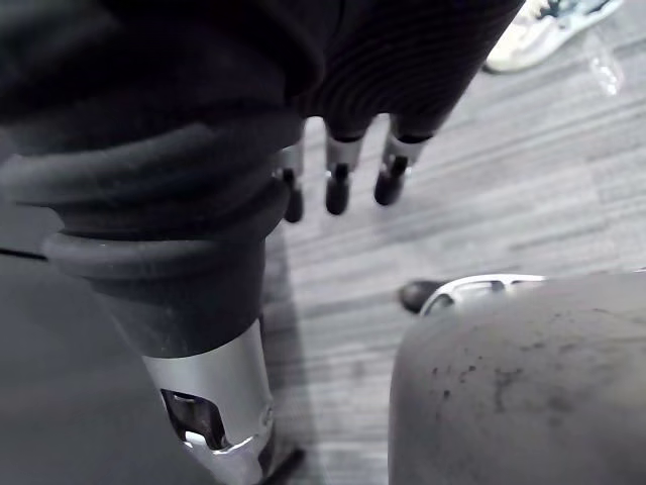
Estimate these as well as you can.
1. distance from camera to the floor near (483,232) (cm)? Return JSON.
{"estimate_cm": 51.2}
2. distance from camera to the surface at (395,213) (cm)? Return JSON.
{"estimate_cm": 56.6}
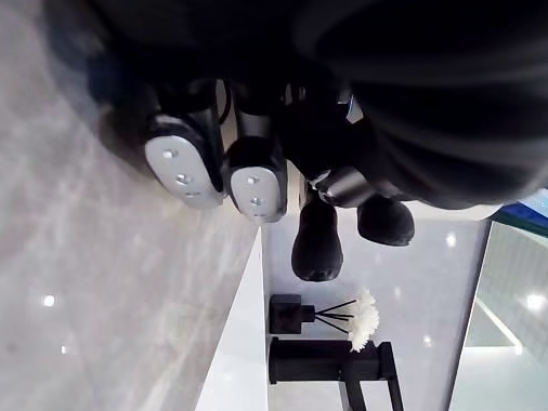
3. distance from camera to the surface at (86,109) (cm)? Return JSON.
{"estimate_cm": 7.8}
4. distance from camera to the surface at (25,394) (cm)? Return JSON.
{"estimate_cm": 6.8}
